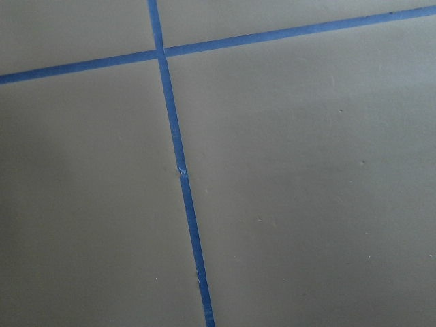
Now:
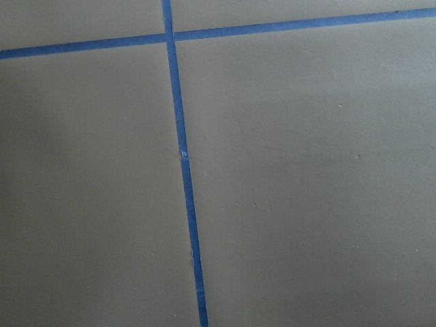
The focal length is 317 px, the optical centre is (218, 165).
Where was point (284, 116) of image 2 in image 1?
[283, 127]
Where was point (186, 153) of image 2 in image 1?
[185, 171]
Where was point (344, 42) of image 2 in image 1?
[339, 47]
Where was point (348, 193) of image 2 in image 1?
[355, 201]
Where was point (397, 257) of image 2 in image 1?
[411, 265]
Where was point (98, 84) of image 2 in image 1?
[90, 106]
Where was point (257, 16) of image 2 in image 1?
[249, 26]
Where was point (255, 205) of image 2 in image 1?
[260, 220]
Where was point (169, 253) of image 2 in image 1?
[173, 276]
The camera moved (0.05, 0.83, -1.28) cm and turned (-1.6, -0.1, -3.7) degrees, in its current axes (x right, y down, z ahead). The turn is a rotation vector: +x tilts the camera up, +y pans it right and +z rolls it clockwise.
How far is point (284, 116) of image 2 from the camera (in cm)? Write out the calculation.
Same point in image 1: (283, 127)
Lens distortion: small
With the camera's turn undone = (283, 127) rotated by (1.6, 0.1, 3.7) degrees = (286, 122)
Disparity in y = 122 − 116 = 6 px, too small to triangulate
Estimated depth ≈ 37.2 cm
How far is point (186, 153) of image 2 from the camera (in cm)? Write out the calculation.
Same point in image 1: (185, 171)
Lens distortion: small
With the camera's turn undone = (185, 171) rotated by (1.6, 0.1, 3.7) degrees = (186, 160)
Disparity in y = 160 − 153 = 7 px, too small to triangulate
Estimated depth ≈ 37.0 cm
